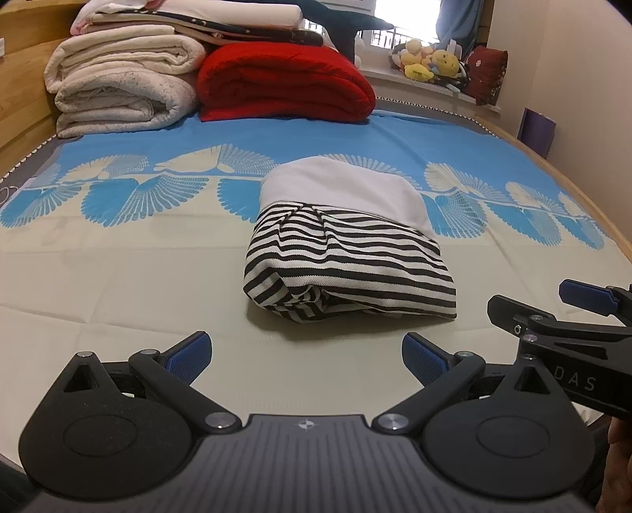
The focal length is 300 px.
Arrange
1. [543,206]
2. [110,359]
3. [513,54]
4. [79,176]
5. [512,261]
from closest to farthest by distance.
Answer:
[110,359] < [512,261] < [79,176] < [543,206] < [513,54]

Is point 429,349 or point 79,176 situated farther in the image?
point 79,176

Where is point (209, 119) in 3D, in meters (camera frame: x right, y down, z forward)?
(-0.312, -0.455, 0.800)

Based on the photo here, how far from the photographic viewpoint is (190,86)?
0.749 meters

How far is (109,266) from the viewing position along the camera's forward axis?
0.345 meters

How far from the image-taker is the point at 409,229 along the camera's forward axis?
355 millimetres

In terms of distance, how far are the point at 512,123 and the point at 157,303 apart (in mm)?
1852

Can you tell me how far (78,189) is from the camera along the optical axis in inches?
18.78

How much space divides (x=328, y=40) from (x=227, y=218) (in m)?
0.871

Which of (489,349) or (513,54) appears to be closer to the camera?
(489,349)

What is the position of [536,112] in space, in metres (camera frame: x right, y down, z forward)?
(1.224, -0.823, 1.063)

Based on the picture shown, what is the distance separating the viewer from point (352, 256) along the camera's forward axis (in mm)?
281

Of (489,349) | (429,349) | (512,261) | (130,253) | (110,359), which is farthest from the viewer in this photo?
(512,261)

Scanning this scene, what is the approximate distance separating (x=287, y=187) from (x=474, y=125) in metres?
1.368

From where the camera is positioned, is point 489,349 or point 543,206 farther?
point 543,206

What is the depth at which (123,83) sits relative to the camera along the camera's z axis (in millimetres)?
626

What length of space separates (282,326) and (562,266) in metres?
0.585

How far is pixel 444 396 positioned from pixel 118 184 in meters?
0.639

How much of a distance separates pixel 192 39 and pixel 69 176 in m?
0.557

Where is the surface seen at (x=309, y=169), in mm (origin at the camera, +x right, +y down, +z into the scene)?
(0, -137, 407)

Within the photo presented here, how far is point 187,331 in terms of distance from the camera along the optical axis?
298 mm

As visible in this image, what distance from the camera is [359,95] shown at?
81.4 centimetres

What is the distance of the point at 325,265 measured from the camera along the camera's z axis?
0.263 meters
